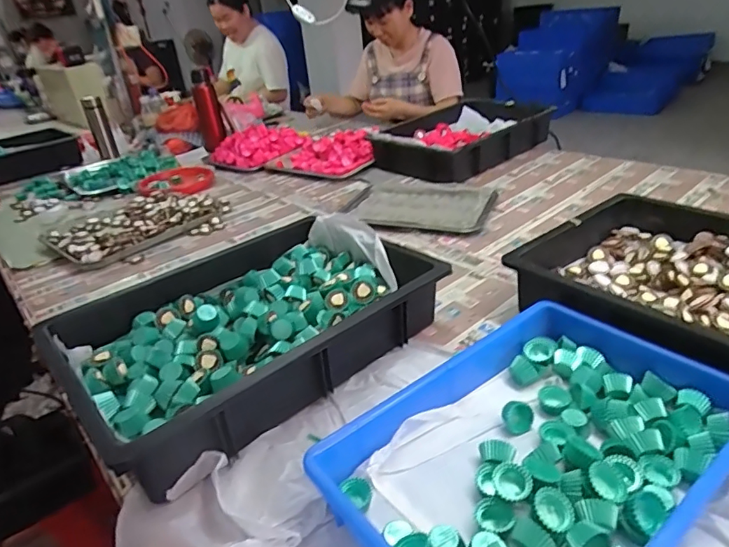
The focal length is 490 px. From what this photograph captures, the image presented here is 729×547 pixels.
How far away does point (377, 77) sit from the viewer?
69.16 inches

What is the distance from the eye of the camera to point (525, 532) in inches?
15.48

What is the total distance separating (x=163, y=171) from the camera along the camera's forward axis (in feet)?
4.760

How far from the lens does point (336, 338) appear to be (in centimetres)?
54.0

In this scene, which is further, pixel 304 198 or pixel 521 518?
pixel 304 198

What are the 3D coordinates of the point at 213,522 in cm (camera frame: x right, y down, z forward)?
(-14.0, 23.1, 45.5)

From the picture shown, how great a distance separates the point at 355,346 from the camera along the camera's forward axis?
56.7cm

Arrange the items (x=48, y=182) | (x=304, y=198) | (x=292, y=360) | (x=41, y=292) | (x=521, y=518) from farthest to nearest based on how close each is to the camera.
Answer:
1. (x=48, y=182)
2. (x=304, y=198)
3. (x=41, y=292)
4. (x=292, y=360)
5. (x=521, y=518)

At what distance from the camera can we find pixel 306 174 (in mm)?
1326

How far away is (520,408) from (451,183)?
0.690 metres

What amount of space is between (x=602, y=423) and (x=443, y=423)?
0.516ft

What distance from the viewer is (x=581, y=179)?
1085 millimetres

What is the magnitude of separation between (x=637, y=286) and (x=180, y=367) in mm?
604

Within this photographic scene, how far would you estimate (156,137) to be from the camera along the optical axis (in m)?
1.856

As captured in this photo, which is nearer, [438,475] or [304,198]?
[438,475]

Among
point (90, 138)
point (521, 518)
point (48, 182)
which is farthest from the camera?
point (90, 138)

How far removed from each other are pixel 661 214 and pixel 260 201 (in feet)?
2.837

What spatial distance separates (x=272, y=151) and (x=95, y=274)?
2.219 ft

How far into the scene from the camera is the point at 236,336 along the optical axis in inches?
23.30

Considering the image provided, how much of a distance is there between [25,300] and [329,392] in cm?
64.8

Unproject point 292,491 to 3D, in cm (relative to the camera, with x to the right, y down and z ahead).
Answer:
(-6.7, 20.4, 46.0)

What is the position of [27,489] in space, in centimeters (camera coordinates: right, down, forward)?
(-50.8, 32.6, 74.0)

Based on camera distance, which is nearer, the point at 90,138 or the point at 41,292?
the point at 41,292
